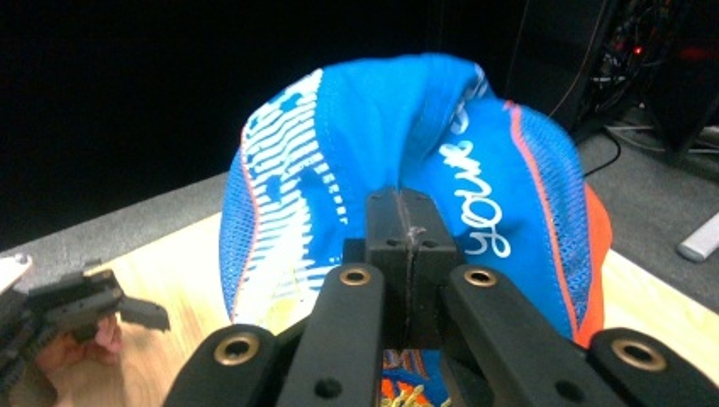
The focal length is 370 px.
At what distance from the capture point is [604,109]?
1.60 m

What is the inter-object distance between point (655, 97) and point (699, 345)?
5.541ft

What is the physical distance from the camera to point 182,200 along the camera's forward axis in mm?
1343

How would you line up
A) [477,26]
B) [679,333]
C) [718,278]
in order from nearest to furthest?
[679,333]
[718,278]
[477,26]

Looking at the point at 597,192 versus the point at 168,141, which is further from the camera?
the point at 597,192

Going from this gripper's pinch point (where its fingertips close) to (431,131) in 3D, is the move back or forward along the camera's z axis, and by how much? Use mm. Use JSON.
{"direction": "forward", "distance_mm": 33}

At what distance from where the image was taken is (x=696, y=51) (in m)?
1.32

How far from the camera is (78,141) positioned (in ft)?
3.33

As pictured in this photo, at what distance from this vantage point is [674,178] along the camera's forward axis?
1.42 meters

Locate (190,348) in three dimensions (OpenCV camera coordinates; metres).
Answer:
(-0.162, 0.140, 0.355)

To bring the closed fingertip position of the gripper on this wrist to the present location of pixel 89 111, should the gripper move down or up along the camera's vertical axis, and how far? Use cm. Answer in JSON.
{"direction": "up", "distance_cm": 26.0}

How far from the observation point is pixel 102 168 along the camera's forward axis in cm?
109.8

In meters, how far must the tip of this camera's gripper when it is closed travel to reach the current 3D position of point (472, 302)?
0.05

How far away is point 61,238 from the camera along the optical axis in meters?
1.20

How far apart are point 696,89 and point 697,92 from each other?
2.7 cm

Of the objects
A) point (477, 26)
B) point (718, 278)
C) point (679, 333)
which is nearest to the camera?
point (679, 333)

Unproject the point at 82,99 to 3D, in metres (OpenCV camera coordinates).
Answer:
(-0.724, -0.277, 0.958)

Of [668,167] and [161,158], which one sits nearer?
[161,158]

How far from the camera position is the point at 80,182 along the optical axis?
1087mm

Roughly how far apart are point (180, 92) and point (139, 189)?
0.36m

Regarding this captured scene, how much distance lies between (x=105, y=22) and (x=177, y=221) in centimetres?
62.8

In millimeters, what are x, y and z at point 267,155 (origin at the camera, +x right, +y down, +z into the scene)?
(-36, -20, 148)

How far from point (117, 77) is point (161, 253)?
0.76 metres

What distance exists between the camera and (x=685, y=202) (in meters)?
1.32

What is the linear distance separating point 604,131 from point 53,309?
2.02m

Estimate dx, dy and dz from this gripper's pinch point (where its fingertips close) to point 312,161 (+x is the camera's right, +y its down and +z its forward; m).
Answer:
(-0.026, -0.024, 0.027)

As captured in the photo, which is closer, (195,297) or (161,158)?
(195,297)
